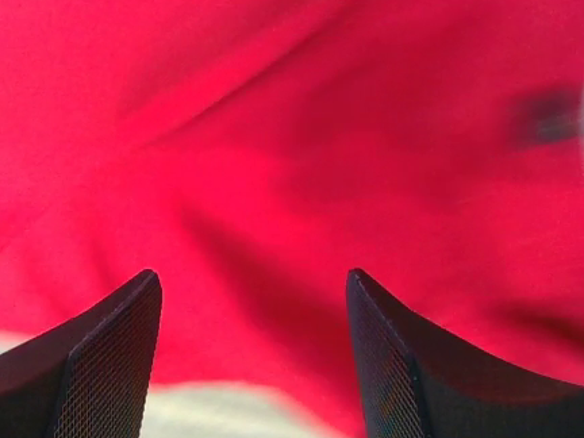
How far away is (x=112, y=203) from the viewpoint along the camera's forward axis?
0.220 m

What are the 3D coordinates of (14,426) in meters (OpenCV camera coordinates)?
(-0.035, 0.026, 0.065)

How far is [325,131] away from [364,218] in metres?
0.035

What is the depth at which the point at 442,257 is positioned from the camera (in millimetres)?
190

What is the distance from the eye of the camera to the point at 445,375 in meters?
0.077

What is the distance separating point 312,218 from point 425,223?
0.040 m

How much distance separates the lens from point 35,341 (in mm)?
94

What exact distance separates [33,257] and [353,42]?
0.619 feet

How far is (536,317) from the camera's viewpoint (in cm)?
19.3

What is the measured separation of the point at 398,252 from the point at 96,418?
0.126 metres

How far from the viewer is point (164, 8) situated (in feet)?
0.538

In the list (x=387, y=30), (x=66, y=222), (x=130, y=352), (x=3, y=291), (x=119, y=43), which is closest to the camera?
(x=130, y=352)

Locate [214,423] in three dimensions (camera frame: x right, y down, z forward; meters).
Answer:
(-0.044, 0.115, 0.297)

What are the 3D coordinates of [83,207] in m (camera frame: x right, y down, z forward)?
(-0.090, -0.005, 0.226)

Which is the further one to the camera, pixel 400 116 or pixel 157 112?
pixel 157 112

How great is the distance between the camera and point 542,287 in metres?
0.185

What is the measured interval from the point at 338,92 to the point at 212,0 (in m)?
0.047

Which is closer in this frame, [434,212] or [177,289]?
[434,212]

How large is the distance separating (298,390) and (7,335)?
0.180 meters

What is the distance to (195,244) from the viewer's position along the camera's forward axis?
0.718ft

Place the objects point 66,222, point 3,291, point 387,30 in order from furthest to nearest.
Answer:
point 3,291, point 66,222, point 387,30

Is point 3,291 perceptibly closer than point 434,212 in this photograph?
No

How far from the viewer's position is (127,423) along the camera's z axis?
4.49 inches
